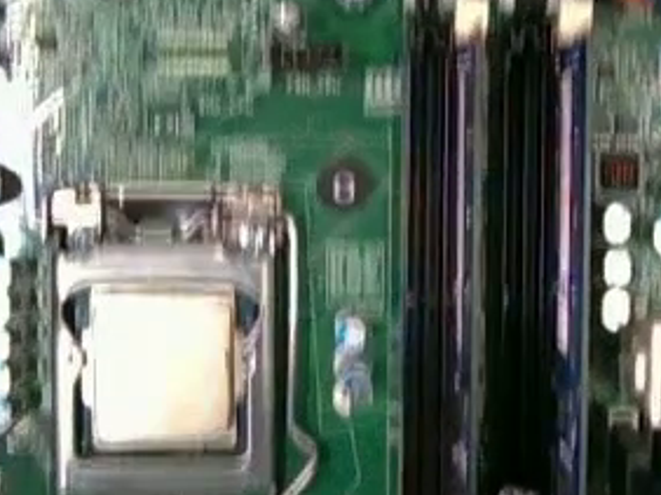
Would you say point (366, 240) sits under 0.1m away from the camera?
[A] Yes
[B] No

B

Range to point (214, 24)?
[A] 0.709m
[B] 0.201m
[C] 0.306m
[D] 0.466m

B

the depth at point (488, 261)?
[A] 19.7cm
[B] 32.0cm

A

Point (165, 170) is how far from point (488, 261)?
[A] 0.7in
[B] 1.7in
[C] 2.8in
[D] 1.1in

C

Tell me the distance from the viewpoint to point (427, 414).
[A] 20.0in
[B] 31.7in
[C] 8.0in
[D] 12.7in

C

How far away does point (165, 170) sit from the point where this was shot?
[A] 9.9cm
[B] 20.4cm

B

